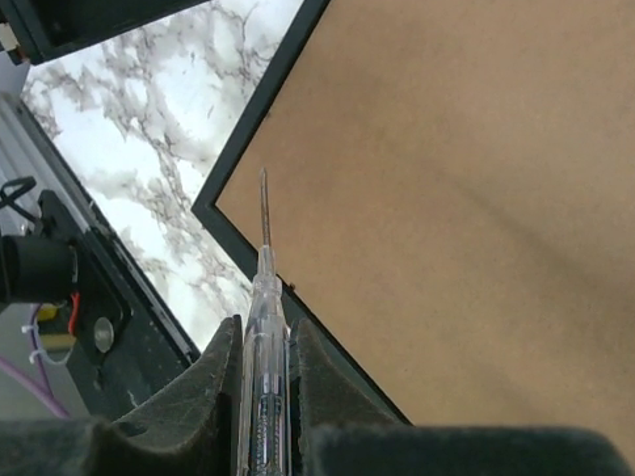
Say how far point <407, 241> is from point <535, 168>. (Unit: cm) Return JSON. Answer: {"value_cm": 7.2}
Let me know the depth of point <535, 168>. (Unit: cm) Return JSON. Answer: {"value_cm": 24.1}
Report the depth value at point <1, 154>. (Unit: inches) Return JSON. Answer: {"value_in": 24.0}
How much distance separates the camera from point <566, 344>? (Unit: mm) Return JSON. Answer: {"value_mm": 228}
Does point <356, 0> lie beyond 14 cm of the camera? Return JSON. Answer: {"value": true}
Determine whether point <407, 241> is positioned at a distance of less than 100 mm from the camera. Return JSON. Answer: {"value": false}
